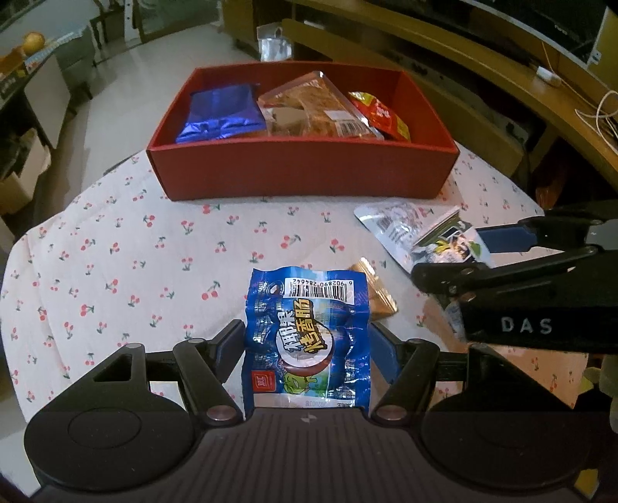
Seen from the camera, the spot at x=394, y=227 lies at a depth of 250 mm.
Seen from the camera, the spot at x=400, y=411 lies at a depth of 61 mm.
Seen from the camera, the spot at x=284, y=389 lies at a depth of 135 mm.
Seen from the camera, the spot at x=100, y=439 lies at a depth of 41 mm.
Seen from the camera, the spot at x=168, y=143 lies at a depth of 241 mm.
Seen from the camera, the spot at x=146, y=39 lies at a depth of 1513 mm.
